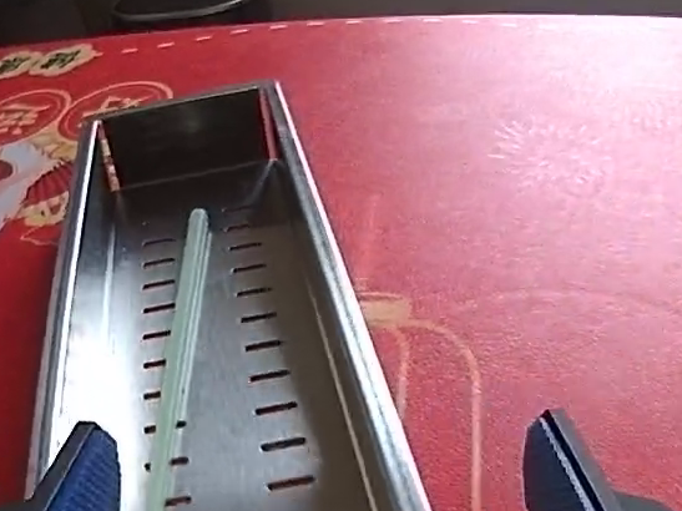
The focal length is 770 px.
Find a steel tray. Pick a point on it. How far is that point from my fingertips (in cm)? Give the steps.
Where the fingertips would meet: at (320, 461), depth ≈ 12.9 cm
Steel tray: at (67, 294), depth ≈ 24.6 cm
Forward = object depth - fingertip depth = 24.6 - 12.9 = 11.7 cm
Right of the fingertips ≈ -8.2 cm
Down from the fingertips ≈ -2.1 cm
Straight-line distance = sqrt(forward^2 + right^2 + down^2) = sqrt(11.7^2 + (-8.2)^2 + (-2.1)^2) = 14.4 cm
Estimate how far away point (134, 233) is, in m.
0.35
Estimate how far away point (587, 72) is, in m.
0.44
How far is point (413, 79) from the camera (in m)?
0.45
